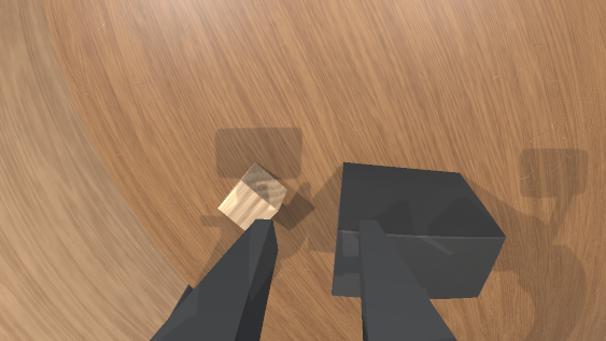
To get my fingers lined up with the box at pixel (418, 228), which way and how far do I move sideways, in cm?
Close to 5.3 cm to the right.
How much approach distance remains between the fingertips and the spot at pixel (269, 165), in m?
It's 0.139 m.
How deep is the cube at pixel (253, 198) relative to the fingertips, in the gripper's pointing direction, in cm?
About 10.1 cm along the axis.
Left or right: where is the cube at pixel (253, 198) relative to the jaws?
That's left.
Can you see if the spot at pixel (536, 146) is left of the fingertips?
no
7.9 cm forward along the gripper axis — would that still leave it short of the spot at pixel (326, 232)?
yes
